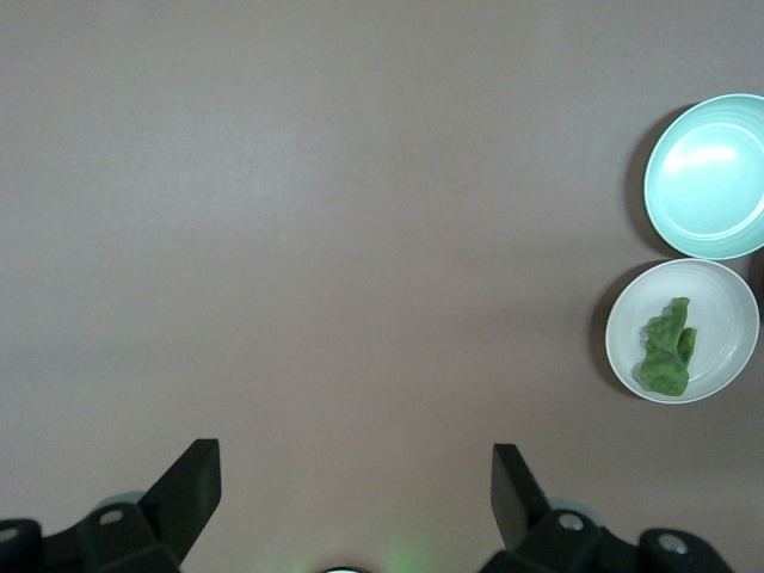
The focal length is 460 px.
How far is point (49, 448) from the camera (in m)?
0.68
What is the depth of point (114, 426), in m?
0.67
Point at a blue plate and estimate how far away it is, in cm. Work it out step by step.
Pixel: (704, 178)
Opposite edges: (704, 102), (704, 258)
Span in the image = 258 - 102 = 156 px
True span ≈ 18.9 cm
Distance from the camera = focal length · true span / span in the image = 460 · 18.9 / 156 = 55.7 cm
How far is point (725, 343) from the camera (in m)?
0.62
